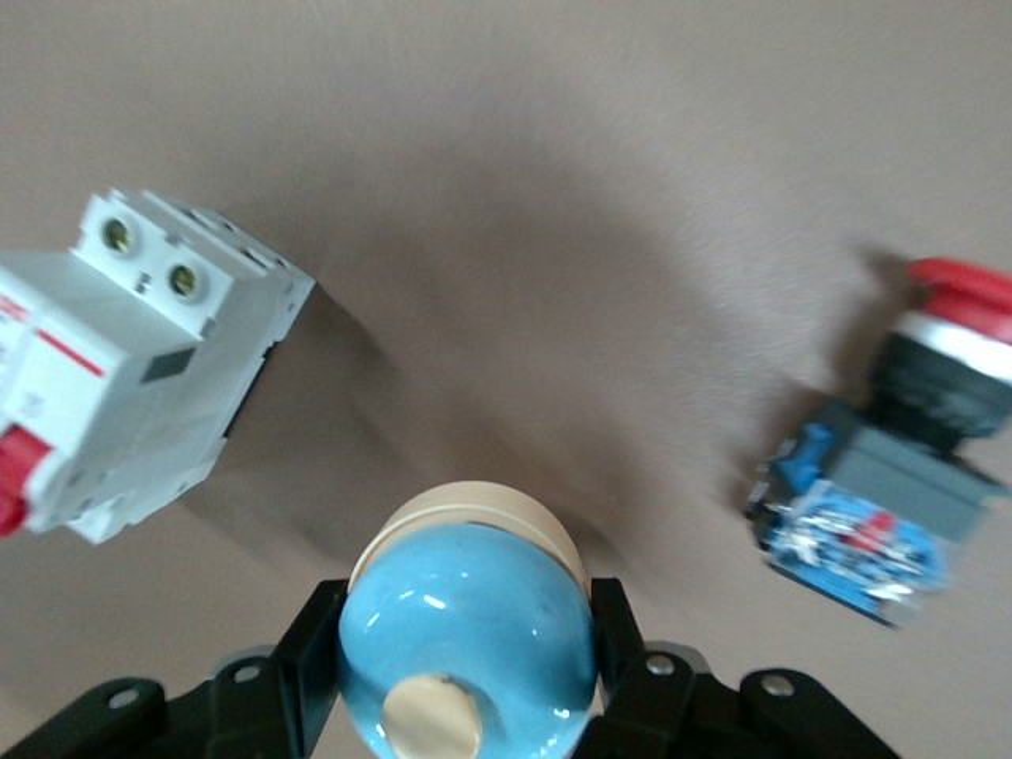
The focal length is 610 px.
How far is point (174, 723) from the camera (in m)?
0.105
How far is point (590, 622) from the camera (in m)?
0.134
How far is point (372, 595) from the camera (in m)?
0.126
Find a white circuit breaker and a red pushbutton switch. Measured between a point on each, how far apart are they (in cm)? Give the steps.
White circuit breaker: at (127, 380), depth ~ 11.7 cm
Red pushbutton switch: at (902, 473), depth ~ 13.1 cm
Gap across the image ~ 16.0 cm
Depth gap = 13.1 - 11.7 = 1.4 cm
Total distance = sqrt(gap across the image**2 + depth gap**2) = sqrt(16.0**2 + 1.4**2) = 16.1 cm
